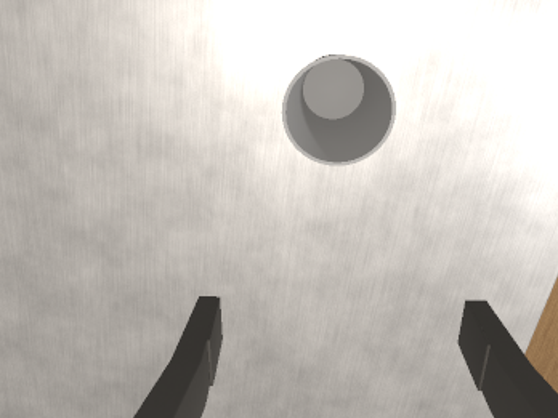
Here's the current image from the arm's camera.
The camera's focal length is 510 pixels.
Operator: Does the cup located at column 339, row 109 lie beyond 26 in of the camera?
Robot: No.
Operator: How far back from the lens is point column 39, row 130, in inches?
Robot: 19.2 in.
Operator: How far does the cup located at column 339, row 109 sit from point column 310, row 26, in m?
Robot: 0.077 m.
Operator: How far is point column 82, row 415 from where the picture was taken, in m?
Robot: 0.655 m.
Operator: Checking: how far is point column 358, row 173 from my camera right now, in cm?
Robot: 49.2 cm.
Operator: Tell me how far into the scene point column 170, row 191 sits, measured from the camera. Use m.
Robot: 0.510 m.
